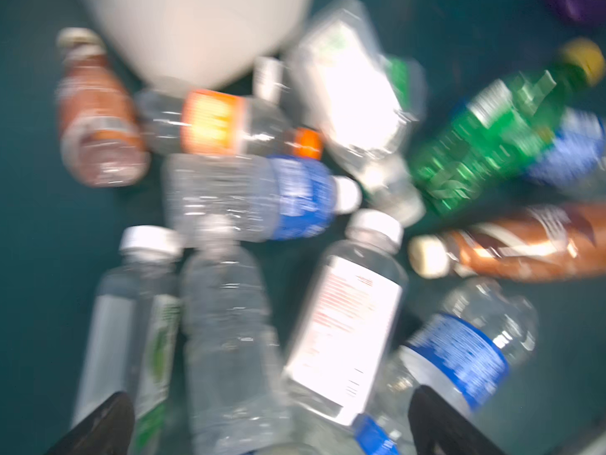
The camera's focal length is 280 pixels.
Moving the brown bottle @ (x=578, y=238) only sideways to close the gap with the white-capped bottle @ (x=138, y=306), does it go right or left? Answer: Left
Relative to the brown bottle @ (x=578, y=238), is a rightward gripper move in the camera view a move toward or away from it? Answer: Toward
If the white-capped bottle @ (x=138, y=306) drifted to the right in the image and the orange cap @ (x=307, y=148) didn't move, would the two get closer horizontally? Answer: Yes
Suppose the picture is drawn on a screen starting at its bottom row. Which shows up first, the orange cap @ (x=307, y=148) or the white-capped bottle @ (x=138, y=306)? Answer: The white-capped bottle
